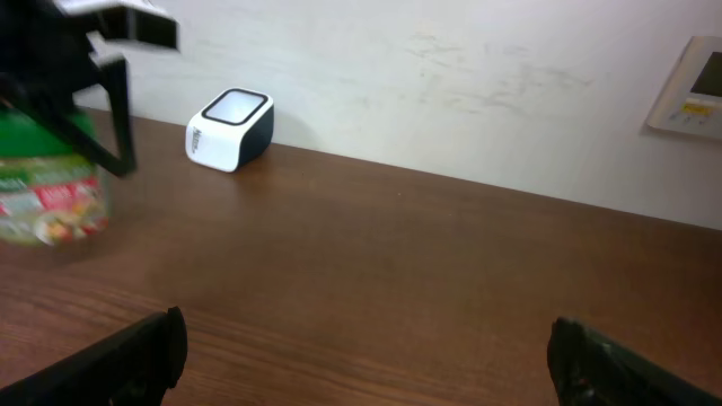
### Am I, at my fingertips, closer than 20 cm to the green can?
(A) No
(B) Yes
(A)

